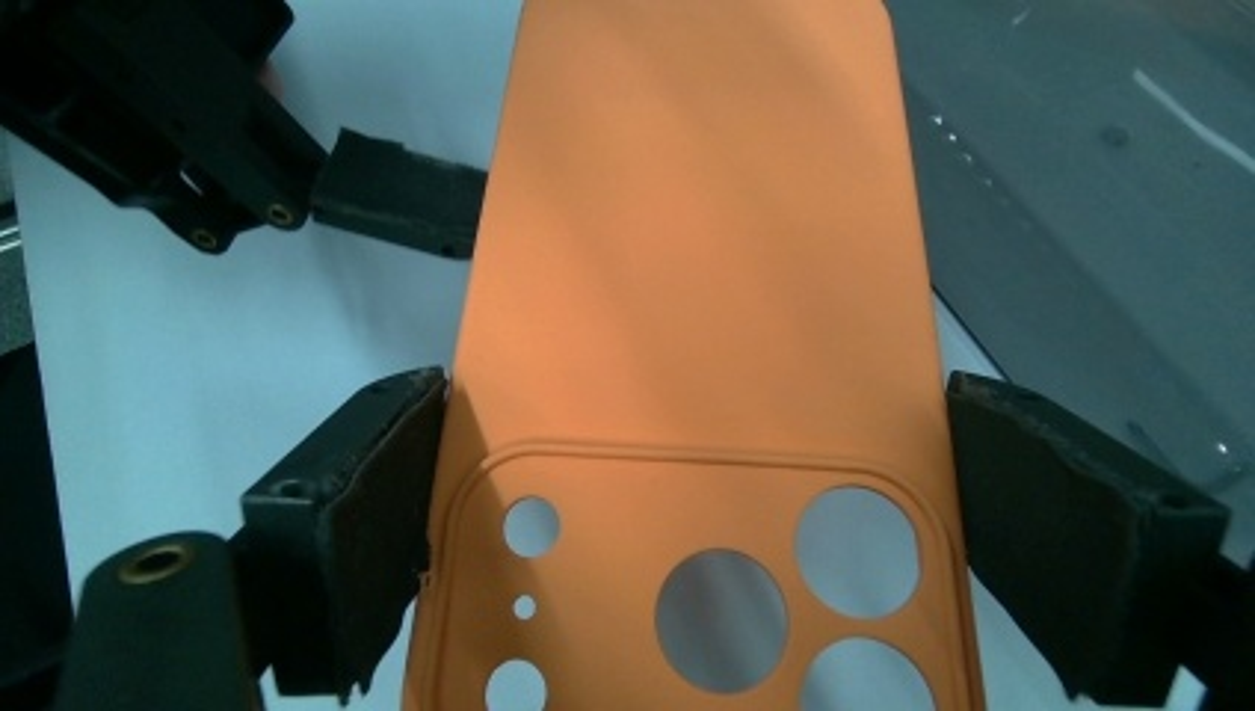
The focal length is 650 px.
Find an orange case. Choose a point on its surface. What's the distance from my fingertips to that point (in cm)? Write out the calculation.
Where the fingertips would meet: at (677, 392), depth ≈ 11.2 cm
Orange case: at (700, 368), depth ≈ 8.6 cm
Ahead = object depth - fingertip depth = 8.6 - 11.2 = -2.6 cm
Right of the fingertips ≈ 0.1 cm
Down from the fingertips ≈ -0.5 cm
Straight-line distance = √(ahead² + right² + down²) = √((-2.6)² + 0.1² + (-0.5)²) = 2.6 cm
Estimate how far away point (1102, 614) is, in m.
0.062
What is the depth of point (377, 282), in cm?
19.2
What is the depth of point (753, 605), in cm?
15.1
